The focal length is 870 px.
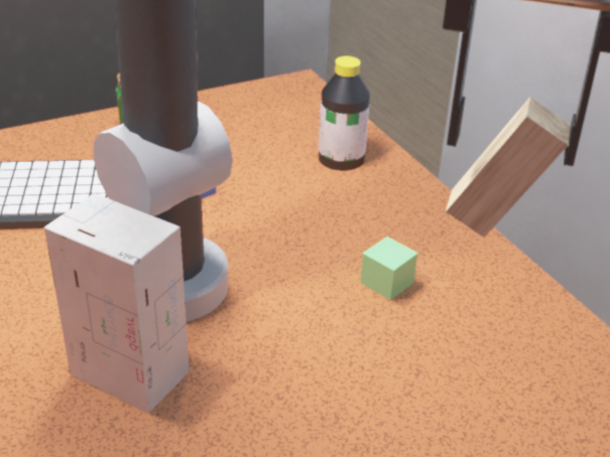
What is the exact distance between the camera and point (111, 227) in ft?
2.365

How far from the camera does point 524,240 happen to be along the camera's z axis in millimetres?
1470

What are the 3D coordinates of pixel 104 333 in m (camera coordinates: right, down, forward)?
(-0.173, 0.091, 0.754)

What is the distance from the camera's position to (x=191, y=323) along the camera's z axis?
0.882 metres

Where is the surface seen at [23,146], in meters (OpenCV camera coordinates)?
(-0.368, -0.107, 1.147)

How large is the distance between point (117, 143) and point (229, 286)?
22.2 cm

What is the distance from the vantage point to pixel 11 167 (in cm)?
107.4

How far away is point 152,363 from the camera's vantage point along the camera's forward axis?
2.496 ft

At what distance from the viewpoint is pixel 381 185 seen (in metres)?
1.101

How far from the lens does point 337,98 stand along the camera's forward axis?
1.071m

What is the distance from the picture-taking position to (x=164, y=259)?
0.722 m

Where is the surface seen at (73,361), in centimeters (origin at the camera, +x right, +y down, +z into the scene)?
(-21.3, 12.3, 80.5)

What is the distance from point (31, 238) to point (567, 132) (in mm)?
669

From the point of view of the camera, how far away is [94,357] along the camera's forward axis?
78.3 centimetres

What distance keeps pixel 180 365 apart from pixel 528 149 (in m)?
0.427
